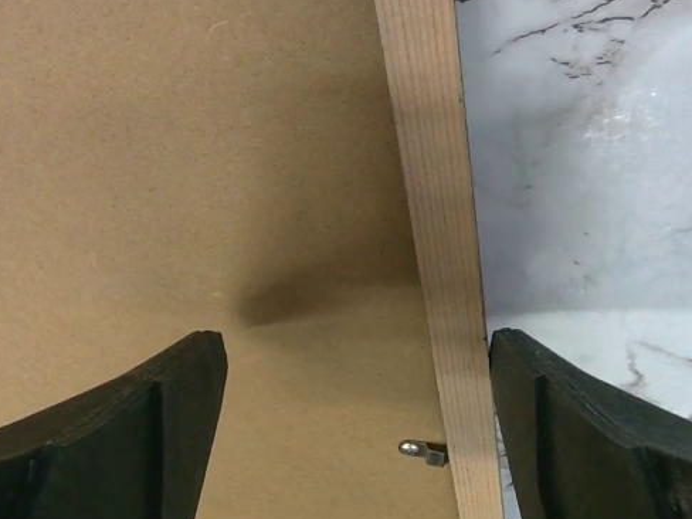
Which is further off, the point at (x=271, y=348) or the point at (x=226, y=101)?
the point at (x=271, y=348)
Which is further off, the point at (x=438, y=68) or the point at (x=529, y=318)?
the point at (x=529, y=318)
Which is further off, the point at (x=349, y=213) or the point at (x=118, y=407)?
the point at (x=349, y=213)
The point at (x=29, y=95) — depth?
approximately 14.4 cm
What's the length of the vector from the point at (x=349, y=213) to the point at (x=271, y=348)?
approximately 5.3 cm
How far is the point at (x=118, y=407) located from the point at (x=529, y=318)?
approximately 11.2 cm
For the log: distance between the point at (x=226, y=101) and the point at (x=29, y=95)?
approximately 5.1 cm
